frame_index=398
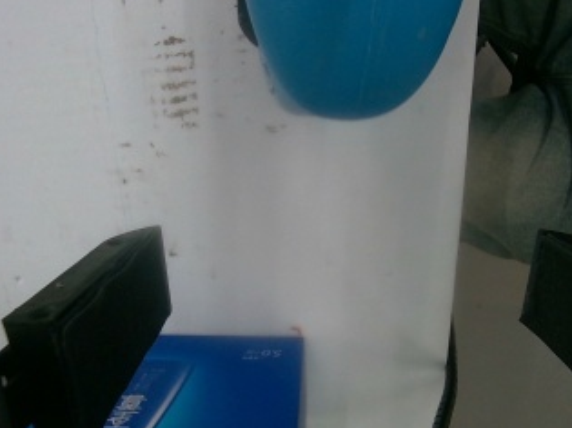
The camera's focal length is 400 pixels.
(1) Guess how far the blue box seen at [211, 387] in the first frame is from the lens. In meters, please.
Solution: 0.311
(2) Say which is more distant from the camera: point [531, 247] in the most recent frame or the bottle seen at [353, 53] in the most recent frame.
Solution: point [531, 247] in the most recent frame
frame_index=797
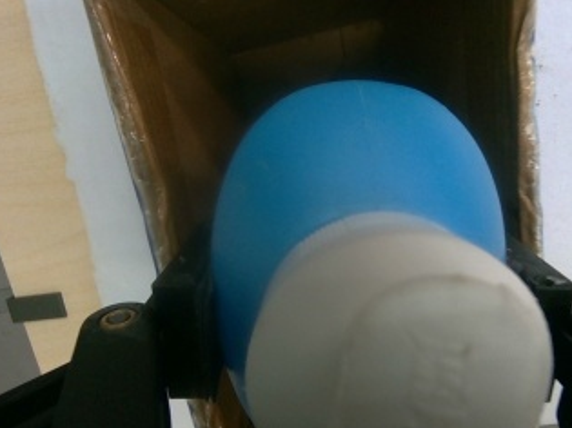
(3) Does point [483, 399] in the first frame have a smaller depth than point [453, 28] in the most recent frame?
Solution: No.
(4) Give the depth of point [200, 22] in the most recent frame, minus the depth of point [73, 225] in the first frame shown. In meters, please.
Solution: -0.206
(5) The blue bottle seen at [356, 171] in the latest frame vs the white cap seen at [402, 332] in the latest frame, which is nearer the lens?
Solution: white cap
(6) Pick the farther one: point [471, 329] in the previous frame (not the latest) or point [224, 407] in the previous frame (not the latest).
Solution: point [471, 329] in the previous frame (not the latest)
